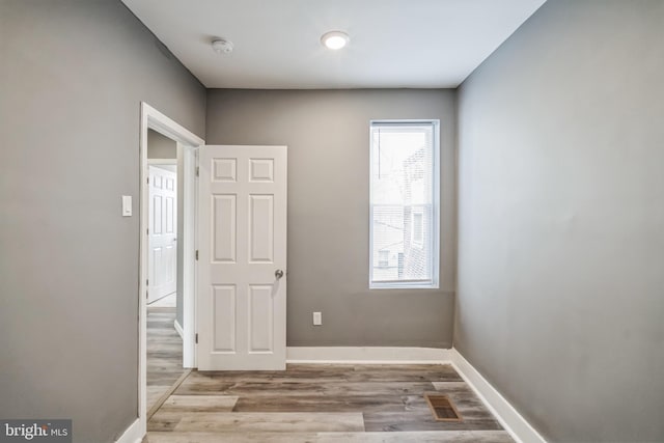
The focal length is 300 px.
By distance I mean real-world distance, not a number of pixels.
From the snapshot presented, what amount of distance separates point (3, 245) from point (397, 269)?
2690mm

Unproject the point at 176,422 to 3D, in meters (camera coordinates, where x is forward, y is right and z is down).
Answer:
(2.03, -1.07, 1.38)

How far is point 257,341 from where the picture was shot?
2.73 metres

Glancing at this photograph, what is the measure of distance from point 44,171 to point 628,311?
8.15 ft

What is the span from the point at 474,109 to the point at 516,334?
178 centimetres

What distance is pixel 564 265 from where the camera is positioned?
1538mm

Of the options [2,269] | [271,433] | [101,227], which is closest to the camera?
[2,269]

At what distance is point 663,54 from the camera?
3.60 ft

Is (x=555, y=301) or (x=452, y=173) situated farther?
(x=452, y=173)

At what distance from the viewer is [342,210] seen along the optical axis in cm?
290

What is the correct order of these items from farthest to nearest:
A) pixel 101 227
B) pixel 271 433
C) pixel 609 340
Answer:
pixel 271 433
pixel 101 227
pixel 609 340

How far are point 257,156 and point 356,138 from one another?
96 cm

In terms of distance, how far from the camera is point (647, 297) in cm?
114

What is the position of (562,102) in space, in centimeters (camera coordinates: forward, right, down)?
(155, 121, -63)

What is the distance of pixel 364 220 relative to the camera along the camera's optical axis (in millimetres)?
2896

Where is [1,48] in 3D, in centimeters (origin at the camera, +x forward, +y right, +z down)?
(108, -120, -63)

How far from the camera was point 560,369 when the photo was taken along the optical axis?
5.12ft

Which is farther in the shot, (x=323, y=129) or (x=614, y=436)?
(x=323, y=129)

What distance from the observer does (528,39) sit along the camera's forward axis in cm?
182

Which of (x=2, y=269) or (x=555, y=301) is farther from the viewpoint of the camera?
(x=555, y=301)

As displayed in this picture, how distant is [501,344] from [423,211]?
1.35 metres

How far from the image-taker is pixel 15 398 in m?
1.14

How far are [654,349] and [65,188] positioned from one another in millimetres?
2508
